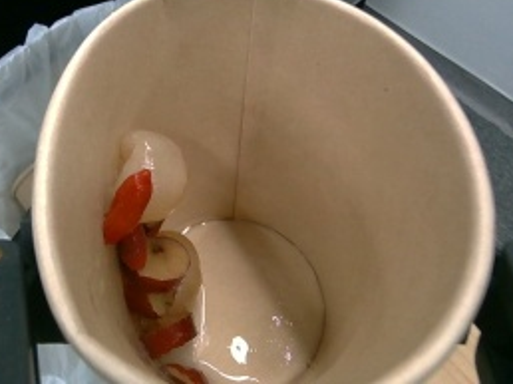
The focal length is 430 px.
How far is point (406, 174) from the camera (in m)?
0.091
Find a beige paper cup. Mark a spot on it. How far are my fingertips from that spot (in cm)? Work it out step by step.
Where the fingertips would meet: pixel (234, 170), depth ≈ 11.2 cm
Beige paper cup: pixel (311, 116), depth ≈ 13.0 cm
Forward = object depth - fingertip depth = 13.0 - 11.2 = 1.8 cm
Right of the fingertips ≈ 2.5 cm
Down from the fingertips ≈ -1.5 cm
Distance = √(forward² + right² + down²) = √(1.8² + 2.5² + (-1.5)²) = 3.4 cm
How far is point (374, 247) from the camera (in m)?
0.110
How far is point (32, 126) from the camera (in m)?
0.285
